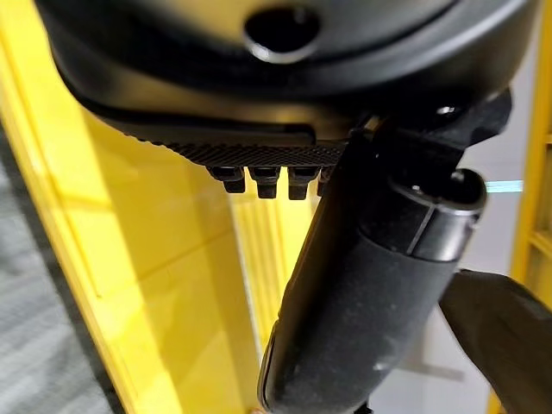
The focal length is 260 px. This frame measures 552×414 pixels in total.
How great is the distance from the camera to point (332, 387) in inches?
3.72

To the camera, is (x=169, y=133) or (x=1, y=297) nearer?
(x=169, y=133)

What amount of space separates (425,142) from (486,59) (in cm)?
1.9

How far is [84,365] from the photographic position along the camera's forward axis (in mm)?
661

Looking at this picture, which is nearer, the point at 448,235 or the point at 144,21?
the point at 144,21

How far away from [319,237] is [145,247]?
0.596 metres

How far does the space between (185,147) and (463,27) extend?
0.242 ft

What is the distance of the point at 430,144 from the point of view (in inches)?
2.50

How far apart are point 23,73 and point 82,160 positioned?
0.142m

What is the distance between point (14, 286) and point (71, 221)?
0.250 meters

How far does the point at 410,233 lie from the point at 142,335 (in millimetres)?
672

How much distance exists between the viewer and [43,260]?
0.578 meters

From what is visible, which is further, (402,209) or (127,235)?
(127,235)

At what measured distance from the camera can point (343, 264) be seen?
3.03 inches

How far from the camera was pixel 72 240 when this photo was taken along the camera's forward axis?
45.3cm

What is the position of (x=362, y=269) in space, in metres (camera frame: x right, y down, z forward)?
(0.022, 0.015, 0.076)

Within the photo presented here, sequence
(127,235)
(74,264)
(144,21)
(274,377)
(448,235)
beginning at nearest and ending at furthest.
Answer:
(144,21)
(448,235)
(274,377)
(74,264)
(127,235)

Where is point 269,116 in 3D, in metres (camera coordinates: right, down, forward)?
(-0.004, -0.024, 0.062)

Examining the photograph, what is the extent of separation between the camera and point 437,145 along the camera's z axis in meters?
0.064

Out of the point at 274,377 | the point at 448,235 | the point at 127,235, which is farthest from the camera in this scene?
the point at 127,235

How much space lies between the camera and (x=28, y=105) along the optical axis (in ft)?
1.272

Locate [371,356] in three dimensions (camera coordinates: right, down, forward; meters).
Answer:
(0.028, 0.047, 0.087)

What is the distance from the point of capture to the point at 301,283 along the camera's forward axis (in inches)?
3.50
